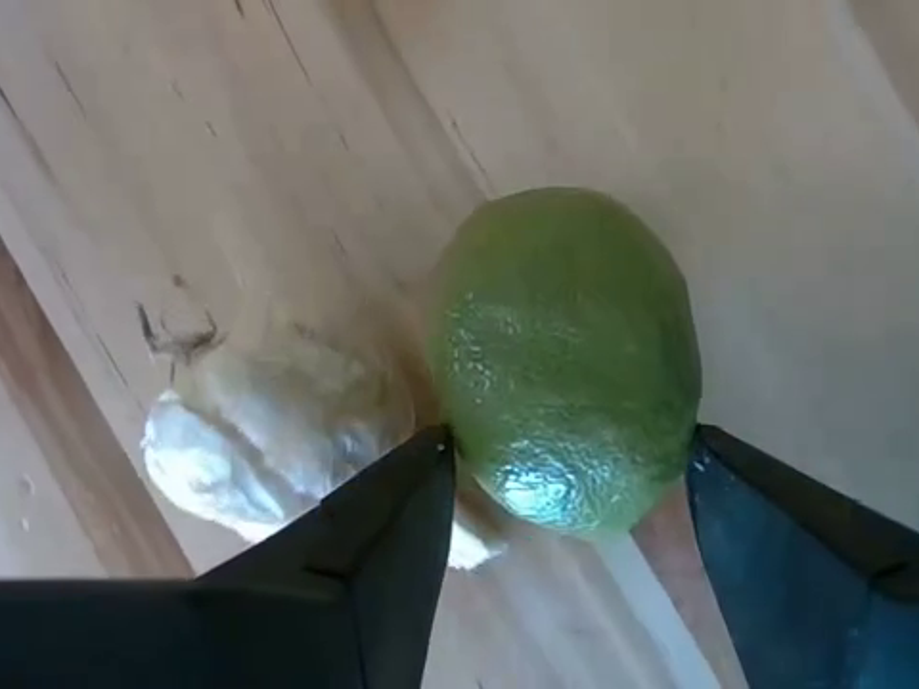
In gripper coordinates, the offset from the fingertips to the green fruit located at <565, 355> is 3 mm left, 23 mm up and 9 mm back.
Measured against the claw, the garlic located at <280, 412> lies left.
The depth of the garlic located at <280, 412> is 98 mm.
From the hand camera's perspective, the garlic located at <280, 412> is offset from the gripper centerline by 12 mm up.
